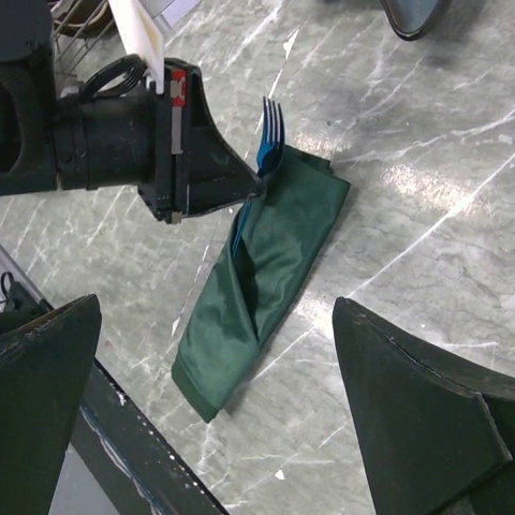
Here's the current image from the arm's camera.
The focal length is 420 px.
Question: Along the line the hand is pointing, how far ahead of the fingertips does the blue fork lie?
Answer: ~20 centimetres.

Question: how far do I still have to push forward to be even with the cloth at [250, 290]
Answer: ~14 centimetres.

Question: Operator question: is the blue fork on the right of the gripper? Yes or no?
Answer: Yes.

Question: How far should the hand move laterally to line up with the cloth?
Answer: 2 centimetres to the right.

